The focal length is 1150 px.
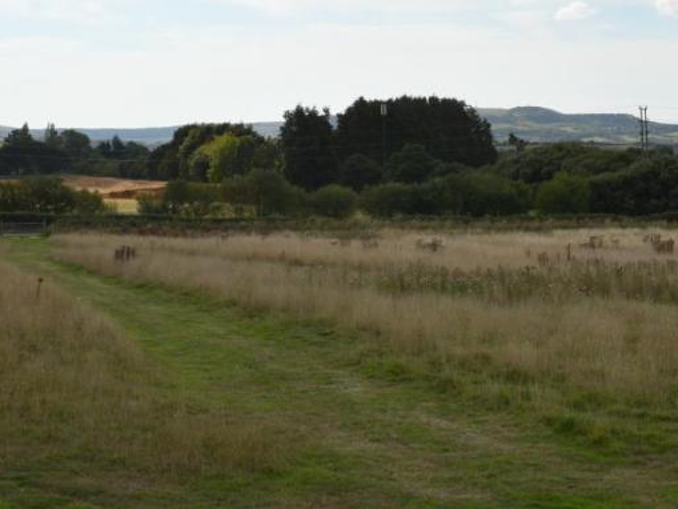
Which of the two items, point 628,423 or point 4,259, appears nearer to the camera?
point 628,423

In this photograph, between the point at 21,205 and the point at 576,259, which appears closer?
the point at 576,259

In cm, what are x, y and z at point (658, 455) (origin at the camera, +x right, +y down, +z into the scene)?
(325, 204, 1156)

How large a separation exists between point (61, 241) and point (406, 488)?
44692 mm

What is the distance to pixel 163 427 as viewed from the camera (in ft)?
40.4

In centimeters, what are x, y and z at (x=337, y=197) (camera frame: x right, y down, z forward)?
(-2, -356, 7196)

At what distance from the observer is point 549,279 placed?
2511 cm

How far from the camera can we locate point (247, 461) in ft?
36.5

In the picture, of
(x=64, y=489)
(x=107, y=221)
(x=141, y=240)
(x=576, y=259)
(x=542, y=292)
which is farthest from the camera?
(x=107, y=221)

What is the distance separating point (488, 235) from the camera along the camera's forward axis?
153 feet

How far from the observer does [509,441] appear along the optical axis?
40.7ft

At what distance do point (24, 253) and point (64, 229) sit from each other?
18088 mm

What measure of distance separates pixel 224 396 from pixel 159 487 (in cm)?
474

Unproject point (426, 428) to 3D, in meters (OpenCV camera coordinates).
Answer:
(1.01, 1.95, 13.10)

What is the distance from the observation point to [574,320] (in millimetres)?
19052

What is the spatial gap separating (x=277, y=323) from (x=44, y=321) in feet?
14.6

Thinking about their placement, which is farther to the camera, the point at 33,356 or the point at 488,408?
the point at 33,356

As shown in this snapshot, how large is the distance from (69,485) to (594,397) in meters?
6.56

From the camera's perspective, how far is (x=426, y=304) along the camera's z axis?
2152 cm

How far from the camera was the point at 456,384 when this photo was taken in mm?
15237

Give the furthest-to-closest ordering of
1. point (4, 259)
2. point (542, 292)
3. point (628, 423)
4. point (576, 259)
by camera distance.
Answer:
1. point (4, 259)
2. point (576, 259)
3. point (542, 292)
4. point (628, 423)

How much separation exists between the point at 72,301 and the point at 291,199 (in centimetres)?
4765

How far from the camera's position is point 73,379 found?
15.2 m
